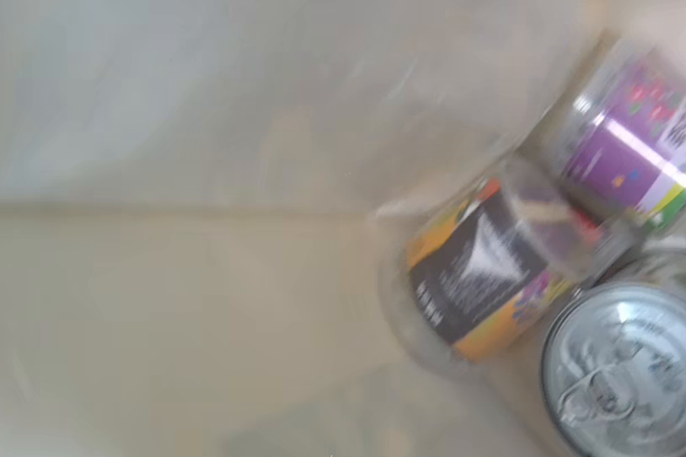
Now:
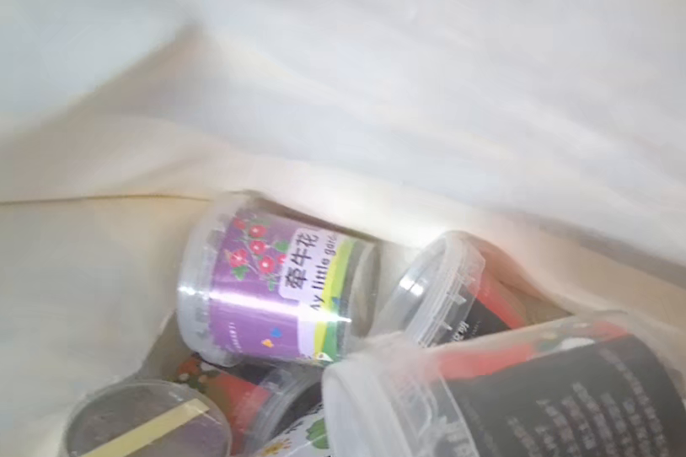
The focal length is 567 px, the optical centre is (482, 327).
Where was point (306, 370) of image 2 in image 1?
[629, 226]
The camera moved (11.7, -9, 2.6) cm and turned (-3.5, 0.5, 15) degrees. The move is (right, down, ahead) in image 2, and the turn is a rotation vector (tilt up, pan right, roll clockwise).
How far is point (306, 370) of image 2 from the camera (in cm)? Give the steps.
Same point in image 1: (629, 226)
Lens distortion: small, but non-square pixels can throw off triangulation
Depth ≈ 22.1 cm
